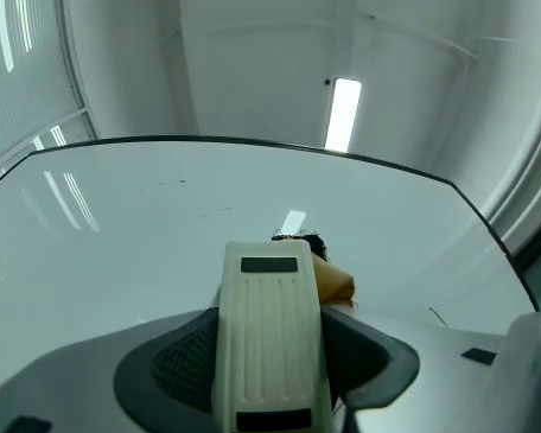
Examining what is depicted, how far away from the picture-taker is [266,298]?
8.4 cm

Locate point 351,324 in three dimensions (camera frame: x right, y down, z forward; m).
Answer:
(0.034, 0.045, 0.064)

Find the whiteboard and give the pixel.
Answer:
[120,242]

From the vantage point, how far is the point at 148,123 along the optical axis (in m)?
1.315

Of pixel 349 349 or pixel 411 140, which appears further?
pixel 411 140

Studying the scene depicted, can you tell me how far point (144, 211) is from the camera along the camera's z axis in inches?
5.67

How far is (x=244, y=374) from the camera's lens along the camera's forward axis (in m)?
0.065

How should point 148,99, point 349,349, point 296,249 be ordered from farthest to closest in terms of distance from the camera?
point 148,99, point 296,249, point 349,349

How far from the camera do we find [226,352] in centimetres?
6.9

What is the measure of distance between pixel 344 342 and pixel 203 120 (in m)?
2.006

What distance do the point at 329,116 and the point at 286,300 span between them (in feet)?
4.901

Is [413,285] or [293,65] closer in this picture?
[413,285]

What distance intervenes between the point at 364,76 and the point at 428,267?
5.902 feet

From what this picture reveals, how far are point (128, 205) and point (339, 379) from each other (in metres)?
0.209

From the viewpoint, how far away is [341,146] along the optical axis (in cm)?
137.8

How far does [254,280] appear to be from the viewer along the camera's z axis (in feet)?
0.290

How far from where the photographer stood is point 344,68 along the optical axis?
4.153 feet

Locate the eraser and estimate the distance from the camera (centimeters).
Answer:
[265, 349], 7.2 centimeters

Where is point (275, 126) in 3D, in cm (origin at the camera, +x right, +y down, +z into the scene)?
(5.5, -88.2, 164.7)
